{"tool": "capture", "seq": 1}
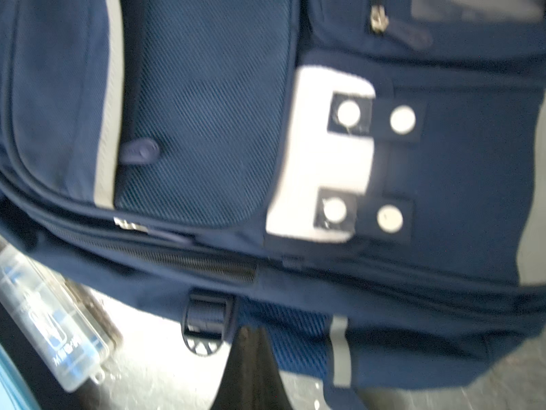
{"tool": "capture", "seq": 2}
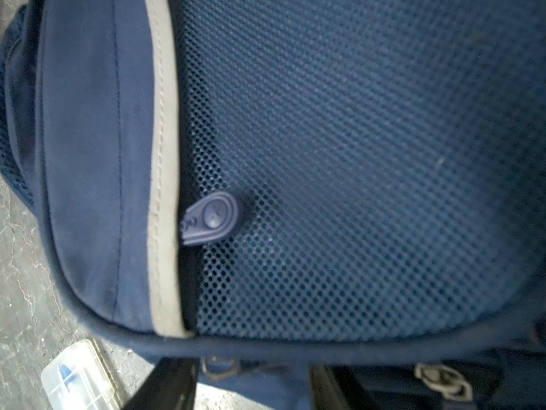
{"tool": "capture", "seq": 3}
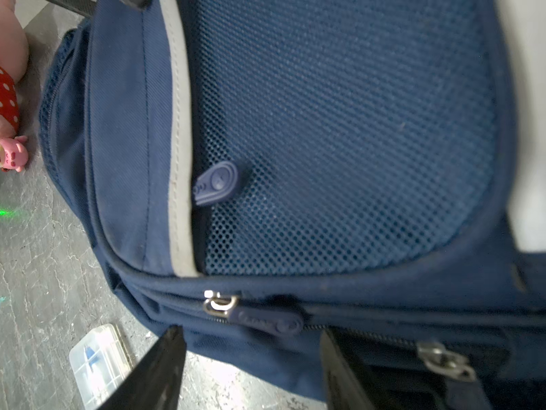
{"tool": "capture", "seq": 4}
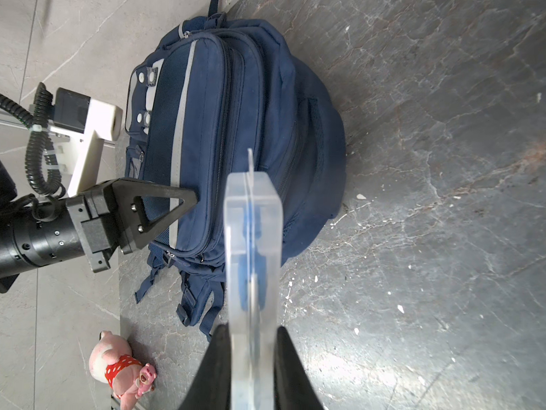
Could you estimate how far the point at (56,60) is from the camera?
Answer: 454 mm or so.
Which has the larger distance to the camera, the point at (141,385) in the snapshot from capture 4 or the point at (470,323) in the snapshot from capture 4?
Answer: Farther: the point at (141,385) in the snapshot from capture 4
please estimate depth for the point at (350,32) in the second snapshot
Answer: I'd say 64 mm.
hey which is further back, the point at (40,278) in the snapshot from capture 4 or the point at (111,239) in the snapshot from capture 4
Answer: That's the point at (40,278) in the snapshot from capture 4.
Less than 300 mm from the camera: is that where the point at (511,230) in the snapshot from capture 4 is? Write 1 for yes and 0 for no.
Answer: 1
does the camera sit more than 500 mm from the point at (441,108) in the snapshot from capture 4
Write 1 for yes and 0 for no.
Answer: 0
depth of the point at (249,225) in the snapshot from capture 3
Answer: 86 mm.
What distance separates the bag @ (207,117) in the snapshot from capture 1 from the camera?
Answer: Somewhere near 139 mm.
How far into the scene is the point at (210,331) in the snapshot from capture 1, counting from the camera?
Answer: It's about 157 mm away.
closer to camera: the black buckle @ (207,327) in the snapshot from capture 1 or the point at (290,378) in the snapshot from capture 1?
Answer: The black buckle @ (207,327) in the snapshot from capture 1 is in front.
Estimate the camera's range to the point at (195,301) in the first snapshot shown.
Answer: Roughly 157 mm.
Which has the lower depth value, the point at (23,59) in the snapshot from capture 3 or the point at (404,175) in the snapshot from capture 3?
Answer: It's the point at (404,175) in the snapshot from capture 3.
